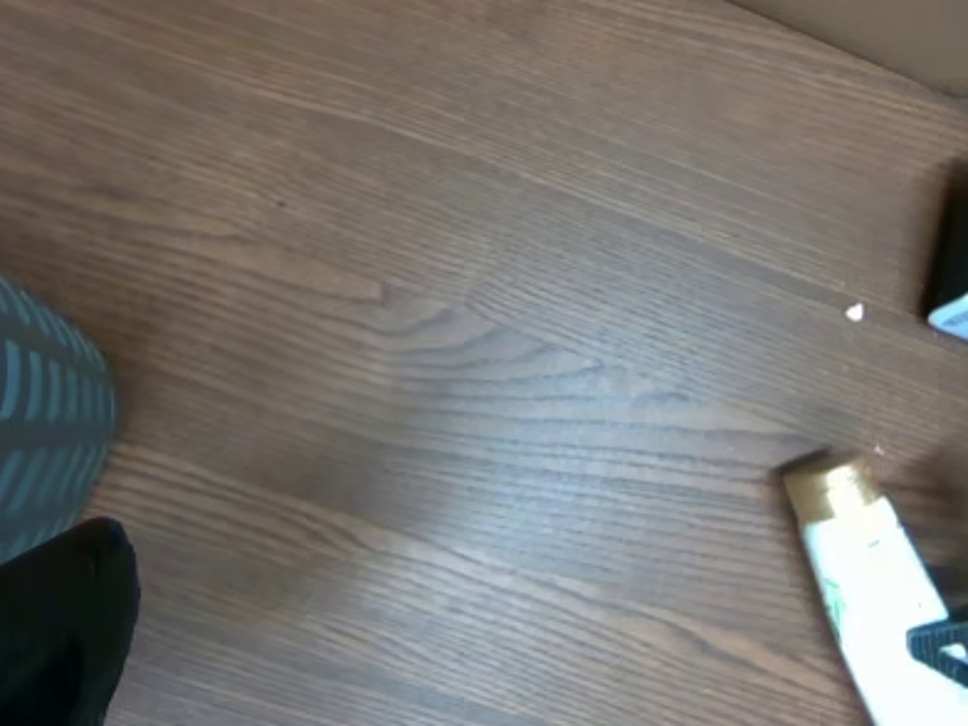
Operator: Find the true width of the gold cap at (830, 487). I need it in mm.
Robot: approximately 45 millimetres
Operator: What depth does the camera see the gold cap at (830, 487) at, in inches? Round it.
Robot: approximately 18 inches
